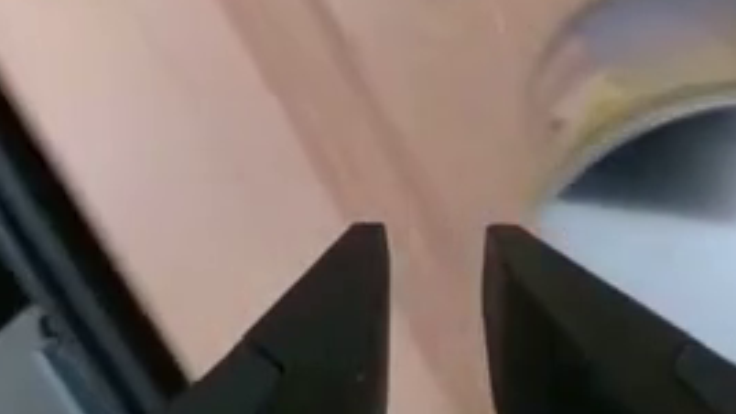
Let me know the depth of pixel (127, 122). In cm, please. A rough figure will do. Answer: 24
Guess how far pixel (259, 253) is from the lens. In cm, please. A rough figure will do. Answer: 25
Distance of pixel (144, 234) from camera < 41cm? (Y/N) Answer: Y
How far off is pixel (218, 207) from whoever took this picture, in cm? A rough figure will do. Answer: 24
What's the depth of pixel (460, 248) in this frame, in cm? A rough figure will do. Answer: 23
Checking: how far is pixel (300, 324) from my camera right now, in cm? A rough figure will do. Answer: 7
